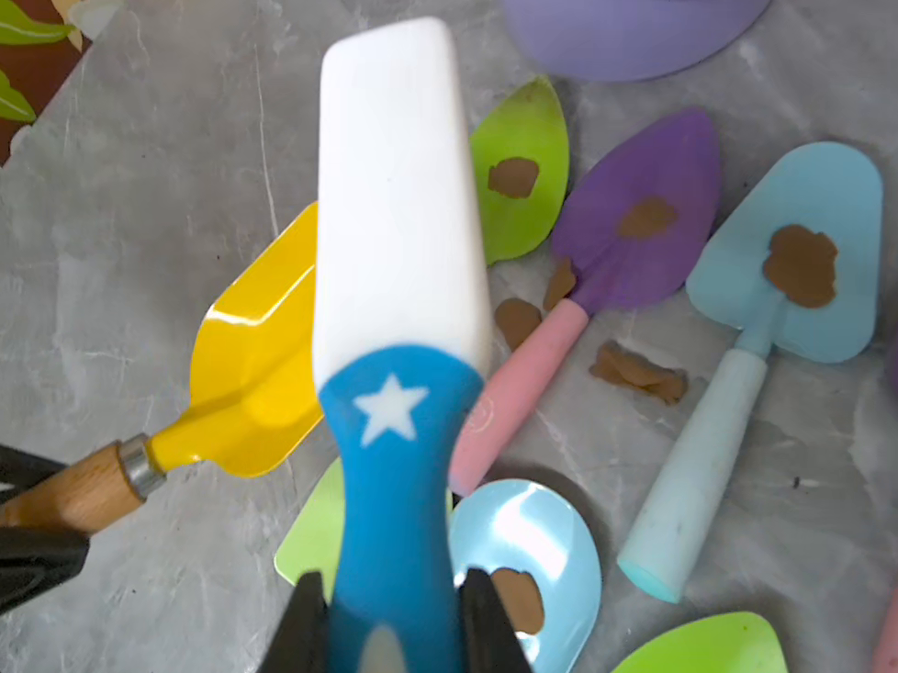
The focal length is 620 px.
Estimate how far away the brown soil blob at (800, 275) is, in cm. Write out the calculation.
Real size ≈ 3.2 cm
Edge pixels: (792, 302), (814, 232)
Apparent size = √((814 − 792)² + (302 − 232)²) = 73 px
Depth = focal length × real size / apparent size = 620 × 3.2 / 73 = 27.2 cm
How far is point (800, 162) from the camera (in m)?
0.284
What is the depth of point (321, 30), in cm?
47.7
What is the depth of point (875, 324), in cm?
26.7
